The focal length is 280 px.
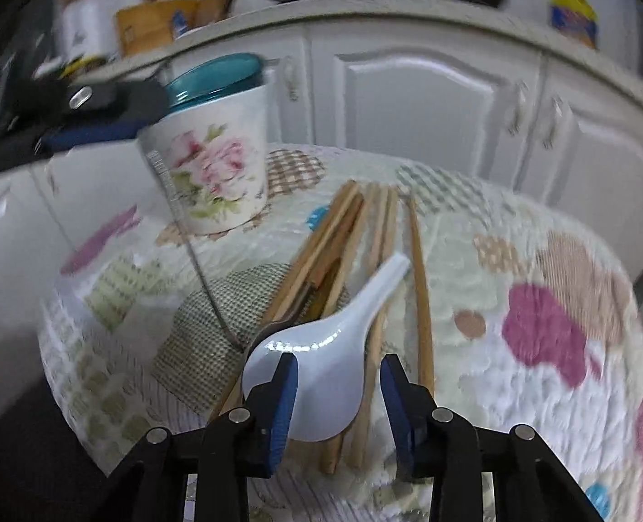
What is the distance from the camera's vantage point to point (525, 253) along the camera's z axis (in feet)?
0.617

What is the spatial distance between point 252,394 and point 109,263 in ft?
0.761

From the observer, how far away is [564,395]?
10.1cm

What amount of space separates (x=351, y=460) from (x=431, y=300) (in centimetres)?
10.5

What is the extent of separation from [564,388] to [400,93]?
0.523 meters

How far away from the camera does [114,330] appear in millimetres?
159

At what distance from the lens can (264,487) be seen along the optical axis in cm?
9.1

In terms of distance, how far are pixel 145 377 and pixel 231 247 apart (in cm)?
11.8

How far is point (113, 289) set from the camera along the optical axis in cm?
19.1

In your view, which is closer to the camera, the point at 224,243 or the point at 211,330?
the point at 211,330

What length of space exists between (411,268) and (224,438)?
156 millimetres

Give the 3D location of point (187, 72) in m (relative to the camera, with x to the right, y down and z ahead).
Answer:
(-0.135, -0.193, 0.211)

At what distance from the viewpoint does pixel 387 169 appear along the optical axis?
29.3cm

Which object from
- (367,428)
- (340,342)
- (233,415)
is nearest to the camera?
(233,415)

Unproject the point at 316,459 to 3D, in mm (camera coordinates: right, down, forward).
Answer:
(-3, 86, 101)

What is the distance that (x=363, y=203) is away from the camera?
0.776ft

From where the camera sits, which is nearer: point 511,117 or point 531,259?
point 531,259

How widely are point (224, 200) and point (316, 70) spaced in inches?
17.46

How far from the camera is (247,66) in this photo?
8.25 inches

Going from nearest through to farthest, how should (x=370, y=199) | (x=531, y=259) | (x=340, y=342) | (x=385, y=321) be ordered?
(x=340, y=342)
(x=385, y=321)
(x=531, y=259)
(x=370, y=199)

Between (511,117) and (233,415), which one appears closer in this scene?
(233,415)

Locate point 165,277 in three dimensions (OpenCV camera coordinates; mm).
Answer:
(-121, 10, 194)

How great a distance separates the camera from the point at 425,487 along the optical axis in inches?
3.35
